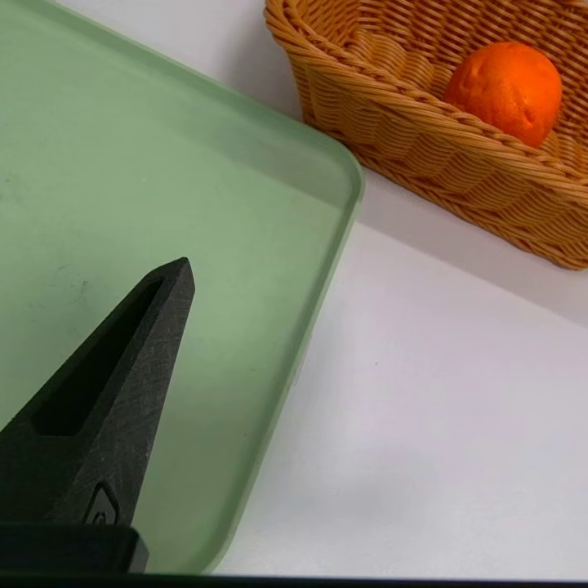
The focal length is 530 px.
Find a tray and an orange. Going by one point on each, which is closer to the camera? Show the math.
Tray: at (43, 164), depth ≈ 27.3 cm
Orange: at (504, 84), depth ≈ 31.2 cm
Comparison: 27.3 < 31.2
Closer: tray
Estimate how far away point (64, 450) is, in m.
0.07
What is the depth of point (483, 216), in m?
0.35
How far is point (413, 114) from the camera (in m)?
0.26
